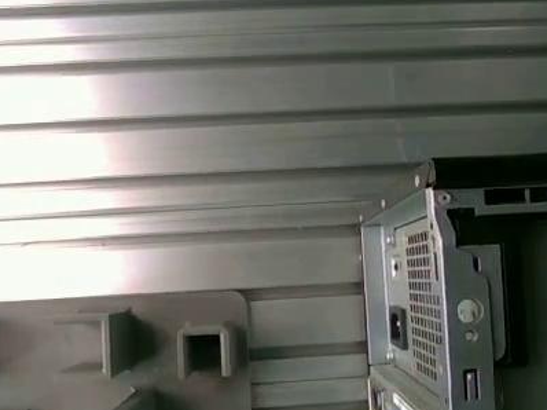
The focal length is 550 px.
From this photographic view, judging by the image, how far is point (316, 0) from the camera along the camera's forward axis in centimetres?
38.9

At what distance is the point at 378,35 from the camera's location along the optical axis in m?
0.386

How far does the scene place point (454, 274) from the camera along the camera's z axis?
0.193 metres

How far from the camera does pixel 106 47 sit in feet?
1.259

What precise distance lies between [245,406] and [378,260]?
0.130 m

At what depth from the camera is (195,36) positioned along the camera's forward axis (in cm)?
38.5

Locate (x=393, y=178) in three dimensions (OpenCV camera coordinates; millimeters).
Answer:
(82, -18, 373)

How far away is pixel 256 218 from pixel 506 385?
0.674ft

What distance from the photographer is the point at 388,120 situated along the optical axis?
378 millimetres

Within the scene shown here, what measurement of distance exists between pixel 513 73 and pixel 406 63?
7.6 centimetres

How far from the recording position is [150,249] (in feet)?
1.198

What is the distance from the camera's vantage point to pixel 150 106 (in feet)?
1.241

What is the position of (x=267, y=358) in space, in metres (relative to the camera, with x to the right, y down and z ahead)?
(-0.004, 0.103, 0.358)

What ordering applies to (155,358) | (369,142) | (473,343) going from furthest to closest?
(369,142), (155,358), (473,343)

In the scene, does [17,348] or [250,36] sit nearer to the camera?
[17,348]

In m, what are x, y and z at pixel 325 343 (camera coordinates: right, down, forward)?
(0.035, 0.093, 0.357)

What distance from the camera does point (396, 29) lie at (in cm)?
38.6

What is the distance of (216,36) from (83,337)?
22.0 cm

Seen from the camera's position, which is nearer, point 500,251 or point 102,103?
point 500,251

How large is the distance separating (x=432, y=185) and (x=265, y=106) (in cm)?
19.7

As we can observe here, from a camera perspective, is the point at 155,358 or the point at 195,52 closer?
the point at 155,358

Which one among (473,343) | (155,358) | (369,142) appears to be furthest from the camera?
(369,142)

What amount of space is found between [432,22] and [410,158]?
9.7 cm
